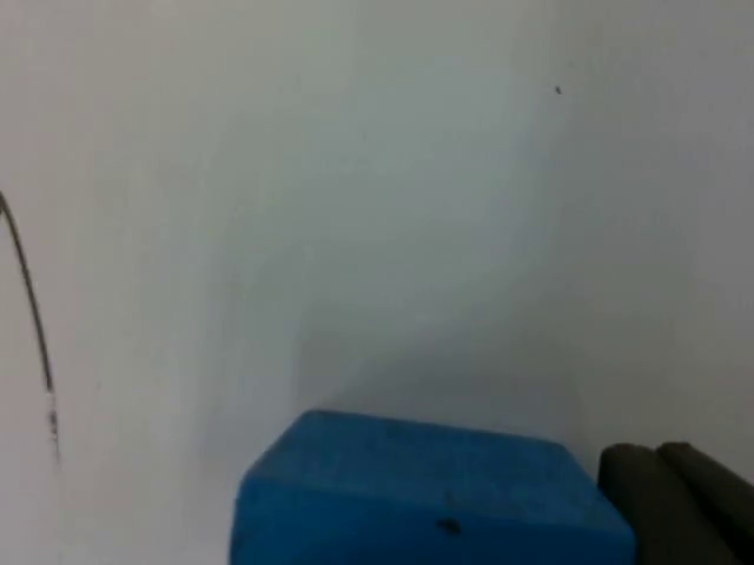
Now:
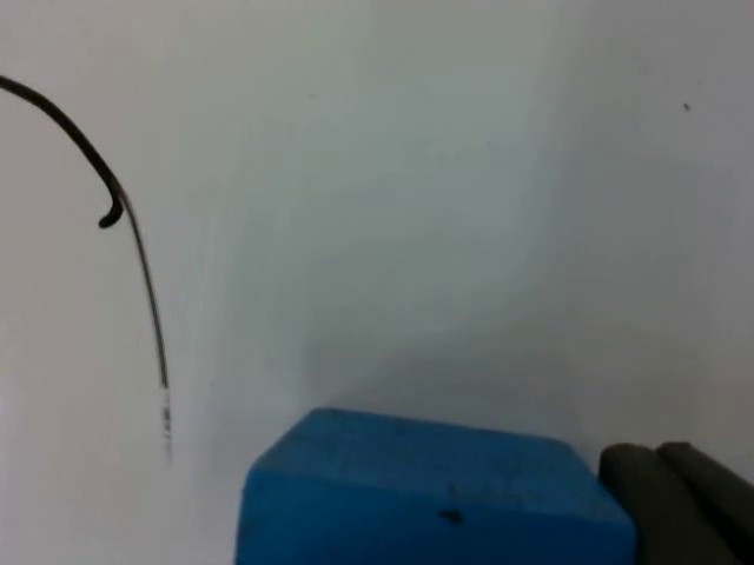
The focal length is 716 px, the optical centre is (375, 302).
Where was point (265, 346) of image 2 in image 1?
[154, 346]
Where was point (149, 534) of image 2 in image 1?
[44, 538]
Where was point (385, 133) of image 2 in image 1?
[267, 127]
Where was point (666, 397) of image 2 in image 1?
[551, 384]
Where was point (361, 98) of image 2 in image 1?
[241, 92]
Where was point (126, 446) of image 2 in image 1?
[18, 451]
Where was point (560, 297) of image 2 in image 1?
[445, 288]
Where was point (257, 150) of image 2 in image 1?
[139, 147]
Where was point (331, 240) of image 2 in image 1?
[217, 237]
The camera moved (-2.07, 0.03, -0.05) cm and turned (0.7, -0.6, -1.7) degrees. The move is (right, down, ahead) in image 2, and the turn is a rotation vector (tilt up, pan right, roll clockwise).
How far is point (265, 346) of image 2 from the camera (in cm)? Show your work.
In image 1: (154, 346)
Lens distortion: small
Corrected for the turn = (154, 346) rotated by (-0.7, 0.6, 1.7) degrees = (161, 348)
Shift in x = 161 - 265 = -104 px
Pixels from centre = 161 - 375 = -214 px
Depth = (focal length × move right - pixels from centre × move ahead) / shift = (716 × (-2.07) - (-214) × (-0.05)) / (-104) = (-1482.12 - 10.7) / (-104) = -1492.82 / (-104) = 14.4 cm
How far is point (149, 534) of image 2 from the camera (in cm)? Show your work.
In image 1: (44, 538)
Lens distortion: small
Corrected for the turn = (44, 538) rotated by (-0.7, 0.6, 1.7) degrees = (45, 537)
Shift in x = 45 - 149 = -104 px
Pixels from centre = 45 - 375 = -330 px
Depth = (focal length × move right - pixels from centre × move ahead) / shift = (716 × (-2.07) - (-330) × (-0.05)) / (-104) = (-1482.12 - 16.5) / (-104) = -1498.62 / (-104) = 14.4 cm
